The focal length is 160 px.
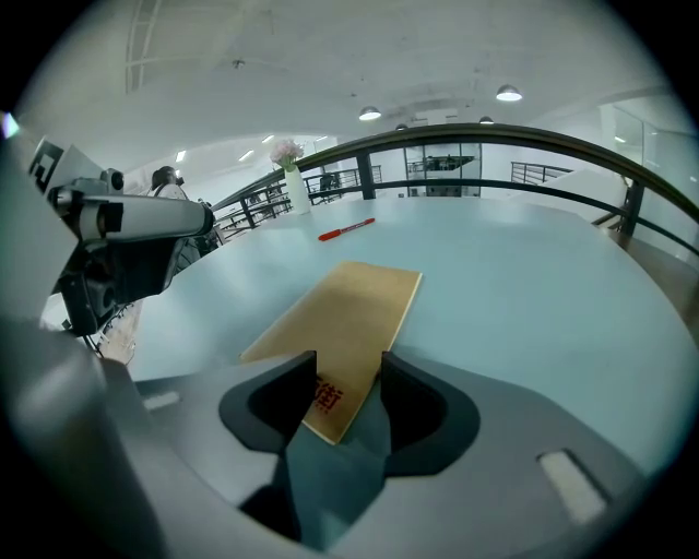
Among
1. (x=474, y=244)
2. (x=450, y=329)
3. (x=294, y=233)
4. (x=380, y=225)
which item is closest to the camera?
(x=450, y=329)

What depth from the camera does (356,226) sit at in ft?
1.191

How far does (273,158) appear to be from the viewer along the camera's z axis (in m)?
0.483

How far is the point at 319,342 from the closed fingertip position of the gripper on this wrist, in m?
0.032

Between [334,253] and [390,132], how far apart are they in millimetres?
677

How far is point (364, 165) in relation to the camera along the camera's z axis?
2.446 ft

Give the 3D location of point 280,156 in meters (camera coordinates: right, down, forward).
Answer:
(-0.244, -0.407, 0.483)

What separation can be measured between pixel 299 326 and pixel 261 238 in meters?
0.439

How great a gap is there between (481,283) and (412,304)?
0.271 feet

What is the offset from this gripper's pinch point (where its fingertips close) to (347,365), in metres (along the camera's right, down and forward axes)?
(0.005, 0.013, 0.004)

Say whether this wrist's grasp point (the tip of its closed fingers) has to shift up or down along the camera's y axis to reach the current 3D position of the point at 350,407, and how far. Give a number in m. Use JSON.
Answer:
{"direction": "down", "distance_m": 0.029}

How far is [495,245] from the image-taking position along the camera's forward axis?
0.662ft

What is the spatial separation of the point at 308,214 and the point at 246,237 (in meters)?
0.258

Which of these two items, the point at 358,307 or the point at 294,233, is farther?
the point at 294,233

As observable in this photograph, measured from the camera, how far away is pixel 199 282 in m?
0.315

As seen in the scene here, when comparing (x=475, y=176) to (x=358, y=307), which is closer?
(x=358, y=307)

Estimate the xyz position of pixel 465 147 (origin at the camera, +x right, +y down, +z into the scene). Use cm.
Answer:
(445.4, -484.3, 468.9)

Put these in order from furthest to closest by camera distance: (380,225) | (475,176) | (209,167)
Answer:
(475,176)
(209,167)
(380,225)

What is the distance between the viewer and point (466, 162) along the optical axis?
5.021 meters

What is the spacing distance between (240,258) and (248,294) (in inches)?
8.28

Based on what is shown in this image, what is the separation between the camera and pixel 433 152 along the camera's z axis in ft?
17.854

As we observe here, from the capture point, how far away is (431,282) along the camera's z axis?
0.169m

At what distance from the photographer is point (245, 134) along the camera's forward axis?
2.548 m

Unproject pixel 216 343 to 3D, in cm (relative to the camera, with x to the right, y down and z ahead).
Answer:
(-15.1, 7.9, 14.9)

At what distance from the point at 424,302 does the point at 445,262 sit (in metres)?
0.080

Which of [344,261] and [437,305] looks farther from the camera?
[344,261]

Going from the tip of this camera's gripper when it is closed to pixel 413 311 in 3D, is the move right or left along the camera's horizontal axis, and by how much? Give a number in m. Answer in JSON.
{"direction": "right", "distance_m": 0.064}
